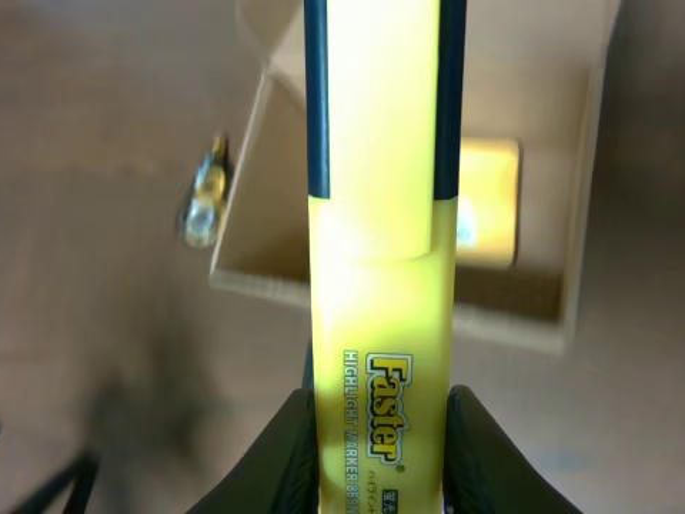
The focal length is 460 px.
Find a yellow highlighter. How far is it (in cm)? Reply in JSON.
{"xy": [383, 43], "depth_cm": 6.7}
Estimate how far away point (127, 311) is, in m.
0.402
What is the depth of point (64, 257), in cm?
44.4
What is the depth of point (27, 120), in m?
0.520
